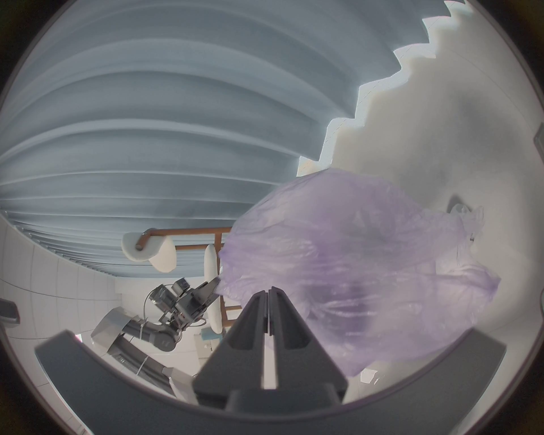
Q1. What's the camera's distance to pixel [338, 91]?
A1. That's 12.1 inches.

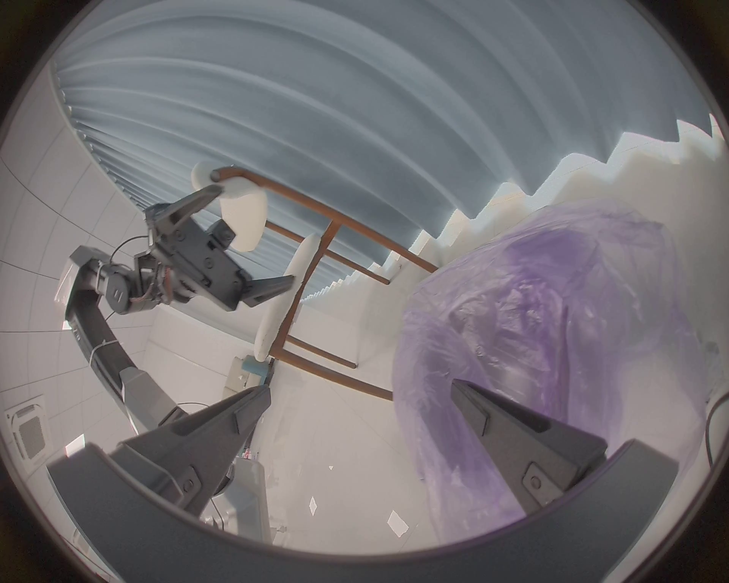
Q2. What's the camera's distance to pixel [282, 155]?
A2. That's 22.5 inches.

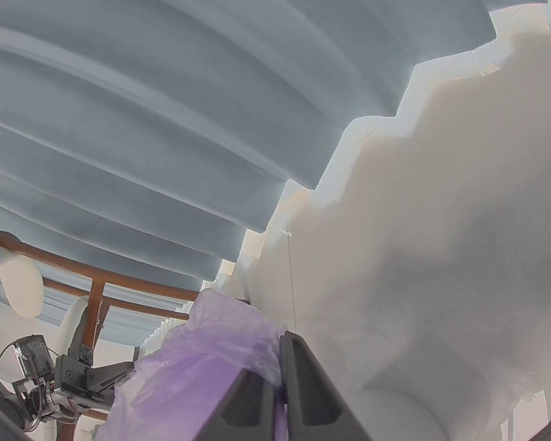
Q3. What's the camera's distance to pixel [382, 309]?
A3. That's 9.8 inches.

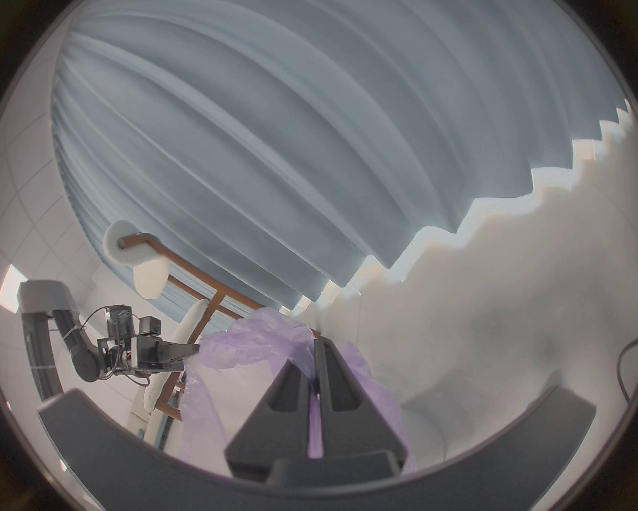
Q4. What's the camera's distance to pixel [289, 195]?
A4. That's 18.0 inches.

